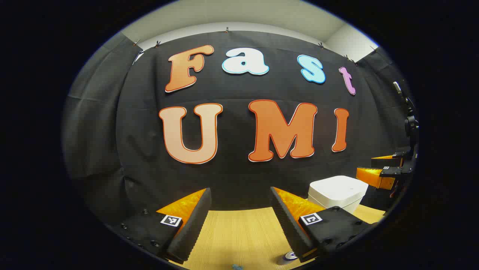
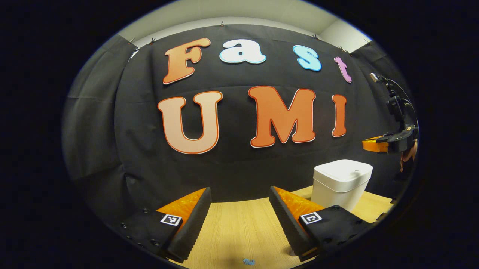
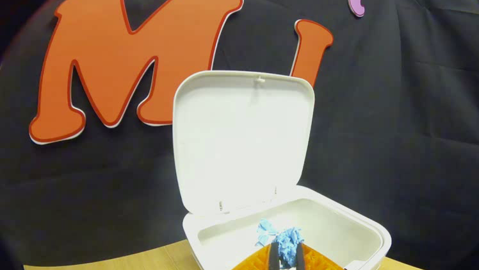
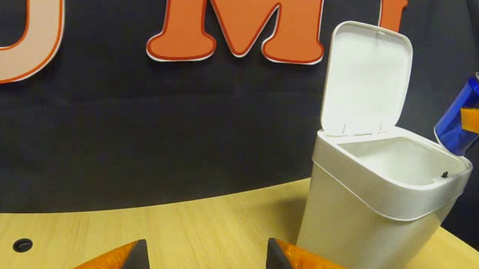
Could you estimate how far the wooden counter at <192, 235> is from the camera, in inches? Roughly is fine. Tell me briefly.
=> Depth: 19 inches.
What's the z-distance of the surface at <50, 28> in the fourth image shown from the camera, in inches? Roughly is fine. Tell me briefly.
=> About 11 inches.
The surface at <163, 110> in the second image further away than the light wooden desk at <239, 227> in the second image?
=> yes
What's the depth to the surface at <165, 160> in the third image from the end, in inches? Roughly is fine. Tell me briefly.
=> Maybe 21 inches.
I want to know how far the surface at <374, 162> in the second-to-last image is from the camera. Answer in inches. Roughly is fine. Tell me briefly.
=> Estimated at 25 inches.
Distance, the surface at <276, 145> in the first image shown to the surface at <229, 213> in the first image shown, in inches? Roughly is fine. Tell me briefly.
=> 20 inches
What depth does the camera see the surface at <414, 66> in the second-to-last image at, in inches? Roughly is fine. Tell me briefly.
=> About 22 inches.
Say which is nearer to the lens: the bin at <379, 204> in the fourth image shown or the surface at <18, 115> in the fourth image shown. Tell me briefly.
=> The bin at <379, 204> in the fourth image shown is the nearer one.
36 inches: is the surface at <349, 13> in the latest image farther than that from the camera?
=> no
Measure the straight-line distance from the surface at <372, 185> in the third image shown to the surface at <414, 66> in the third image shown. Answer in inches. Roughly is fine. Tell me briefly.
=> I'd say 23 inches.
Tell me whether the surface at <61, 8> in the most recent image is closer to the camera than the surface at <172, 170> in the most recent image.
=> yes
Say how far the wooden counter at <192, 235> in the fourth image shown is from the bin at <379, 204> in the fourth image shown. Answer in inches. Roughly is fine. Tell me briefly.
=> ~15 inches
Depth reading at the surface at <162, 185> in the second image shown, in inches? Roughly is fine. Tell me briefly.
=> About 20 inches from the camera.
